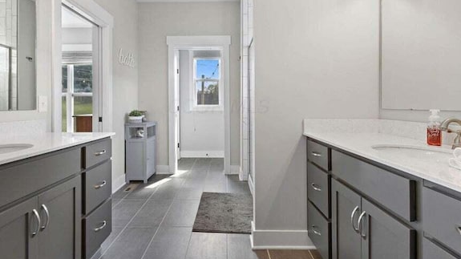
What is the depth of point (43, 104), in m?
2.00
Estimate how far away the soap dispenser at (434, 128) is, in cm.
144.0
